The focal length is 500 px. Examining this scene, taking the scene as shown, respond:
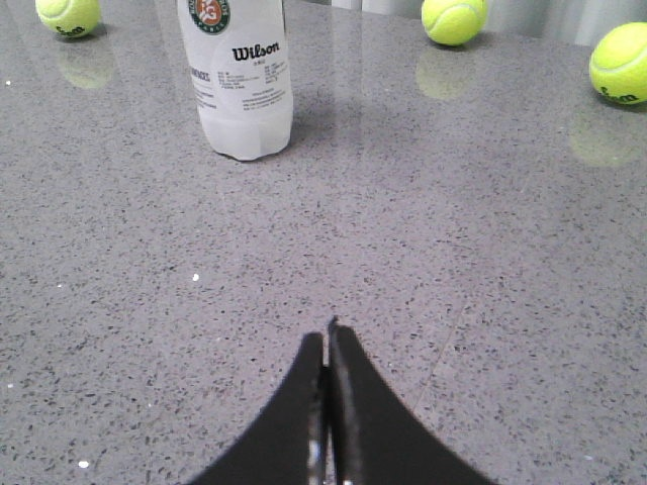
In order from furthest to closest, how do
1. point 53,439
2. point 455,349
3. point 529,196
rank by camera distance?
point 529,196
point 455,349
point 53,439

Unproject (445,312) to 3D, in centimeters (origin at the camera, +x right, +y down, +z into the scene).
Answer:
(6.8, 4.4, 27.0)

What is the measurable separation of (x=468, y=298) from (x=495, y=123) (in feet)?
0.675

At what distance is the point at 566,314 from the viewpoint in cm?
26.7

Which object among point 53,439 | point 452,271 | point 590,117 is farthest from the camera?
point 590,117

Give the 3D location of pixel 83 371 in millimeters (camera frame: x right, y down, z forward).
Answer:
(-117, 69, 248)

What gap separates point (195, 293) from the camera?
11.21 inches

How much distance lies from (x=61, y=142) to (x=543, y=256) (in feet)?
1.242

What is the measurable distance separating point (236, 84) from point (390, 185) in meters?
0.129

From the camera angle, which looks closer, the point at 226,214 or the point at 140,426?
the point at 140,426

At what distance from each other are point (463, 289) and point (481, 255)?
0.032 m

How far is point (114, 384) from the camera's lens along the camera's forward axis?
241 mm

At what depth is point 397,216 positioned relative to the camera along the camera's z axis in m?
0.333

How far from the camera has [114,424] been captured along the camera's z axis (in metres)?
0.226

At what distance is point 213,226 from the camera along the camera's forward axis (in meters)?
0.330

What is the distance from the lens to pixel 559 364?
0.803 ft

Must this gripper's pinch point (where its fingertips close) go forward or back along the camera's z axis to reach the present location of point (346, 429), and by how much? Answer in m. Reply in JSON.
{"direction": "back", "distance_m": 0.040}

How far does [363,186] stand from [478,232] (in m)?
0.088

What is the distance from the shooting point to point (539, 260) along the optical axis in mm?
299

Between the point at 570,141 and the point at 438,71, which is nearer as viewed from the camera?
the point at 570,141

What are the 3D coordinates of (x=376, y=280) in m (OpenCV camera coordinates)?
(0.033, 0.029, 0.289)

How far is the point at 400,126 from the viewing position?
0.424 meters

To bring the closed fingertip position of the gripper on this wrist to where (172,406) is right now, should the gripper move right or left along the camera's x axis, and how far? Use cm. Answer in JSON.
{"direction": "left", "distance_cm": 7.1}

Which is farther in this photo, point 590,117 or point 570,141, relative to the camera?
point 590,117

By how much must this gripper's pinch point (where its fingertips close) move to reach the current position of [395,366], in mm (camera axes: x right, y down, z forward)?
(34, 35, 129)

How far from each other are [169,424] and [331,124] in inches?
11.11

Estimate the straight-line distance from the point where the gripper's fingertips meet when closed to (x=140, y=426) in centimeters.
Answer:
14.8
